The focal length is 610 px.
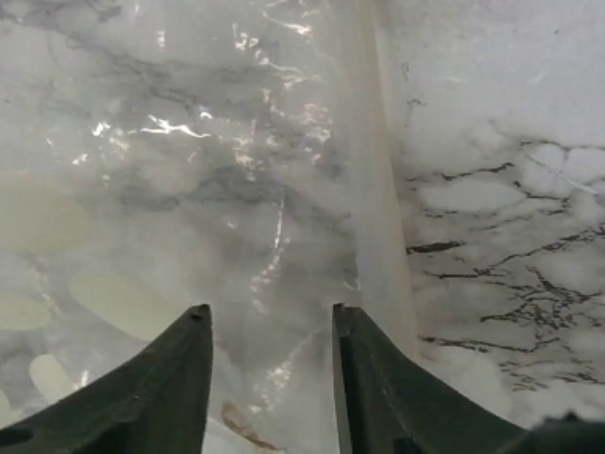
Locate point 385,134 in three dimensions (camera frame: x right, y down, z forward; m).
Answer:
(0.021, -0.023, 0.156)

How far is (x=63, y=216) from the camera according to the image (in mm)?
204

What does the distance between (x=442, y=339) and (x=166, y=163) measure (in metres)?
0.095

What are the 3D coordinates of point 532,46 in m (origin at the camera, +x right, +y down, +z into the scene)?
(0.051, -0.040, 0.137)

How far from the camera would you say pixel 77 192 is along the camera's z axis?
19.9 centimetres

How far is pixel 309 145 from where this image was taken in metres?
0.164

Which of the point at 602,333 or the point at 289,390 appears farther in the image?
the point at 289,390

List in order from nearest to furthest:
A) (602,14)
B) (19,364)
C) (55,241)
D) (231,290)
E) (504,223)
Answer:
(602,14) < (504,223) < (231,290) < (55,241) < (19,364)

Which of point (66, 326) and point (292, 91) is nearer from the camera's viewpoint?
point (292, 91)

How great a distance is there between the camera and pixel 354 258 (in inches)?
6.66

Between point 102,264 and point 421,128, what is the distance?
11.6cm

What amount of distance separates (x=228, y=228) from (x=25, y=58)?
84mm

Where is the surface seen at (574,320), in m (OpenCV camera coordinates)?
(0.068, 0.023, 0.152)

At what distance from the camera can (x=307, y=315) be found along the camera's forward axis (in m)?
0.180

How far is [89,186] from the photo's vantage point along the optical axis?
0.645 feet

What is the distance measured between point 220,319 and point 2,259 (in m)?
0.089

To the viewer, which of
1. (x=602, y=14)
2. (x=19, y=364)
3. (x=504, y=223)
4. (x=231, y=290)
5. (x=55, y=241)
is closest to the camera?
(x=602, y=14)

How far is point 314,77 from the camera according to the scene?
0.518 feet

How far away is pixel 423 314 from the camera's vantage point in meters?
0.166

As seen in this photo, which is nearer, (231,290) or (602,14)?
(602,14)

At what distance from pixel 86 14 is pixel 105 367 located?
0.119 m

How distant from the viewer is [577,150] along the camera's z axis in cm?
14.0

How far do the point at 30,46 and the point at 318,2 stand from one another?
0.095 meters
